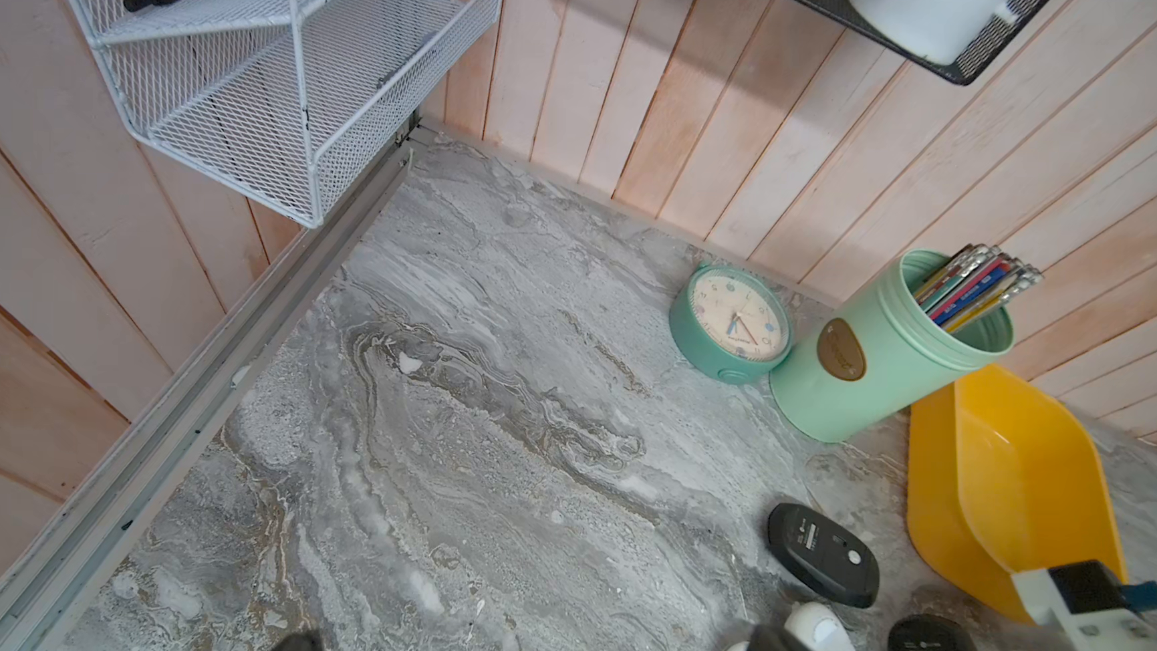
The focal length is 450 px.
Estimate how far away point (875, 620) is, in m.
0.39
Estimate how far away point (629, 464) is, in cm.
39.9
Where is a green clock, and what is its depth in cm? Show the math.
Position in the image: (730, 329)
Edges: (682, 290), (781, 361)
Apparent size = √((781 - 682)² + (361 - 290)²) = 122 px
Real size ≈ 11.8 cm
Depth = focal length × real size / apparent size = 450 × 11.8 / 122 = 43.5 cm
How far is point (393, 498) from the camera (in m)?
0.34
